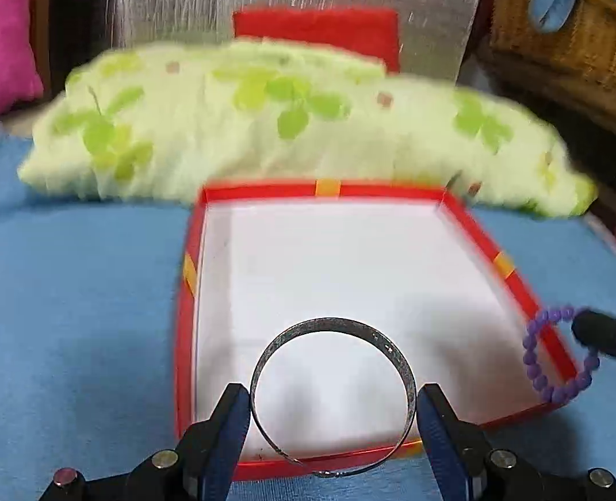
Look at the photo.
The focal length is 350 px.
The range from the camera to point (321, 375) is 21 cm.
Point (509, 289) is at a depth of 28 cm.
Point (321, 375) and point (241, 179) are 22 cm apart.
Point (47, 280) is at a depth of 26 cm.
